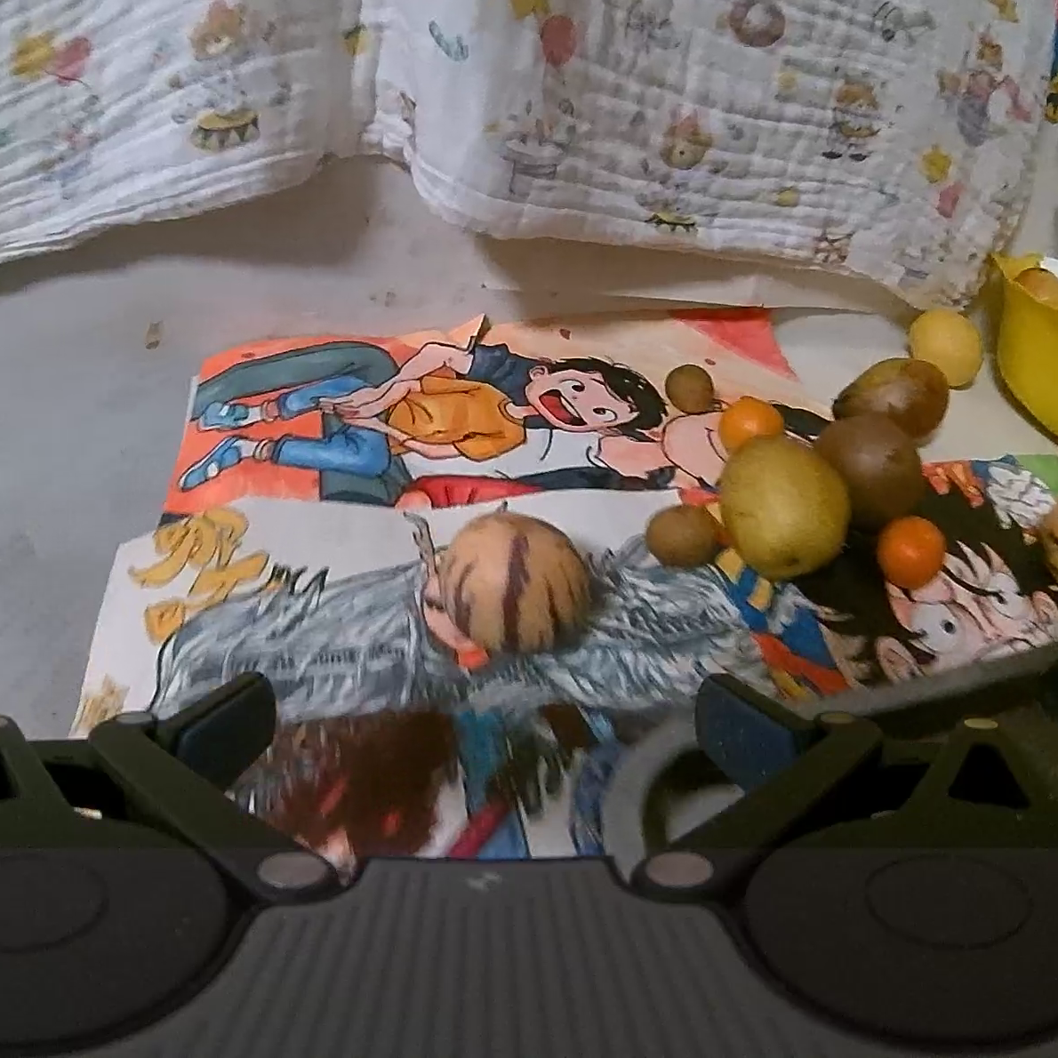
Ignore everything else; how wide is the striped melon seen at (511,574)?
Around 5.0 centimeters.
